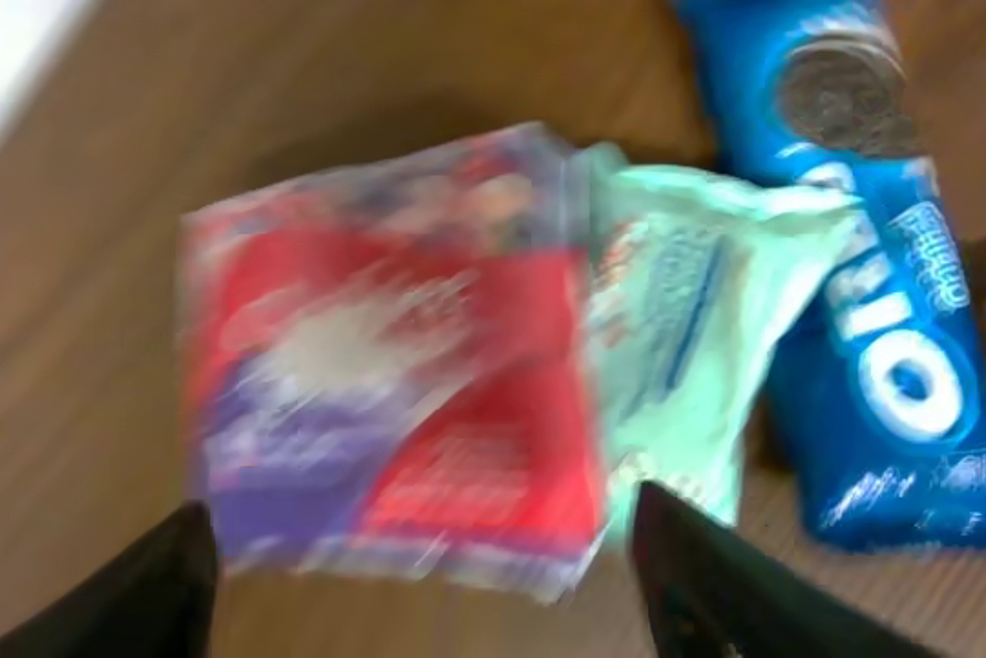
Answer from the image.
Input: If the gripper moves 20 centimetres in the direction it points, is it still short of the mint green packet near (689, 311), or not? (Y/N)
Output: N
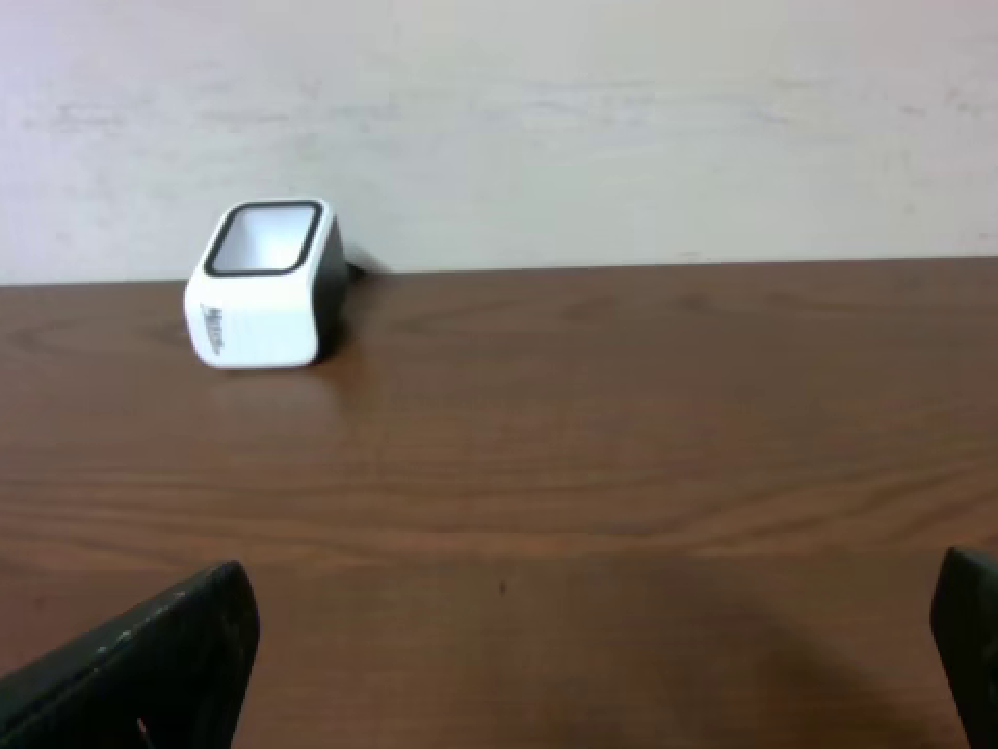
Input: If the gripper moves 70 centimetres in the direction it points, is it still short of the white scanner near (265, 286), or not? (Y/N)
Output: N
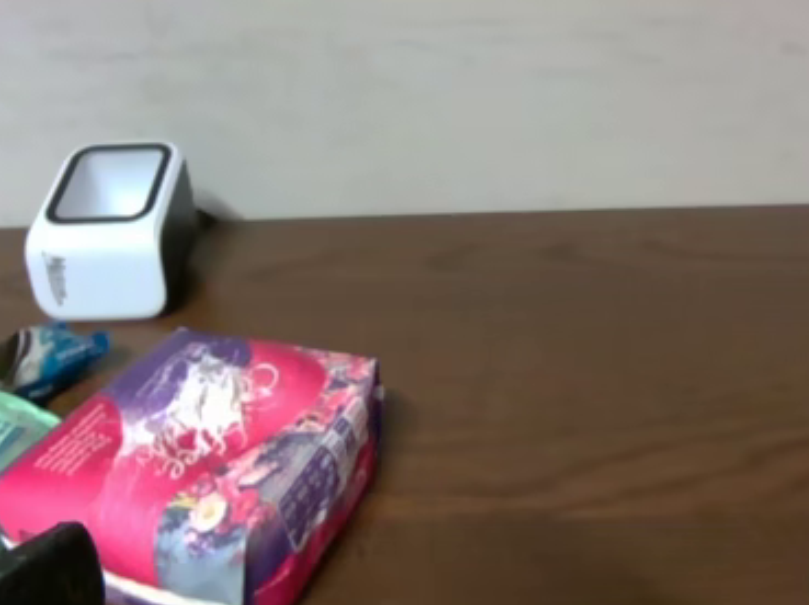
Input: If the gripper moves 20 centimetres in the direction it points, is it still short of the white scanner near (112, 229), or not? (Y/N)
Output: Y
